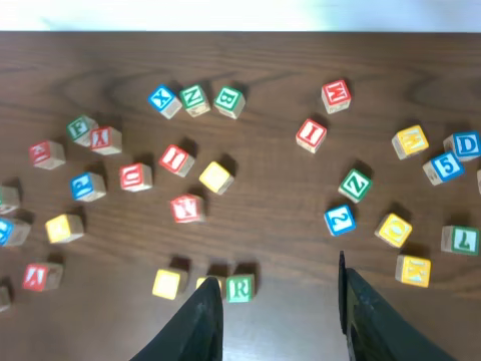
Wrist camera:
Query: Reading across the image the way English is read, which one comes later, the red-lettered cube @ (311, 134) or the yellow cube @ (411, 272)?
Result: the yellow cube
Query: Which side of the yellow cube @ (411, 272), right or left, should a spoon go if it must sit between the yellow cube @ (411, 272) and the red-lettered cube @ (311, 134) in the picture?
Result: left
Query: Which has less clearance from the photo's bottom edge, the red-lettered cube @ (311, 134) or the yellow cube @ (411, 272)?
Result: the yellow cube
